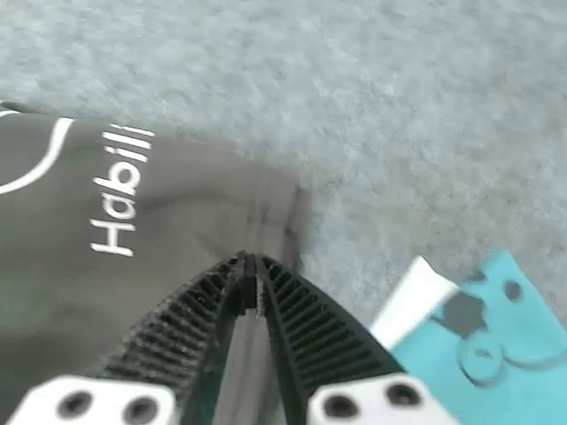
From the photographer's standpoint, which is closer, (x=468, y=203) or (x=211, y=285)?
(x=211, y=285)

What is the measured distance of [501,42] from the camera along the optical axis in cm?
22.2

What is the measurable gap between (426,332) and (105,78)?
0.689 ft

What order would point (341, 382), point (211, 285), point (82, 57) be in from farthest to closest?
point (82, 57)
point (211, 285)
point (341, 382)

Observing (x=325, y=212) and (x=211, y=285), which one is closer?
(x=211, y=285)

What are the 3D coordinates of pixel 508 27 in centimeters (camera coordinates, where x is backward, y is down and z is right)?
(-22.2, -10.3, 12.1)

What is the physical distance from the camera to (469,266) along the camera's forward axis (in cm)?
22.8

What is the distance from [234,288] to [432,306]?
0.461 feet

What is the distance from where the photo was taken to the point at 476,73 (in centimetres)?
22.2

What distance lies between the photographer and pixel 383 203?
0.222 metres

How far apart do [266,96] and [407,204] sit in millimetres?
97

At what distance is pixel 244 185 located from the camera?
0.188 m

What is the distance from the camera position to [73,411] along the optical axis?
7.3 cm

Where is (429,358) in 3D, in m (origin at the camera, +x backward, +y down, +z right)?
(-0.209, 0.076, 0.072)

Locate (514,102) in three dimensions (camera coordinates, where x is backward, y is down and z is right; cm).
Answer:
(-22.5, -6.2, 12.5)

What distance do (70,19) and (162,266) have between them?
129 millimetres

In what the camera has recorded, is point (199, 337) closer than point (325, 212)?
Yes

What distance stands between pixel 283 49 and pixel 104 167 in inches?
4.21

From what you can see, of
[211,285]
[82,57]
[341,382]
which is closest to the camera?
[341,382]

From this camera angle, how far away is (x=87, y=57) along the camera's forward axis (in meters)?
0.197

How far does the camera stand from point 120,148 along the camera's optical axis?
0.178 metres

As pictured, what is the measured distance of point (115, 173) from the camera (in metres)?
0.178

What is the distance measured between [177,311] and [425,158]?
0.168 m
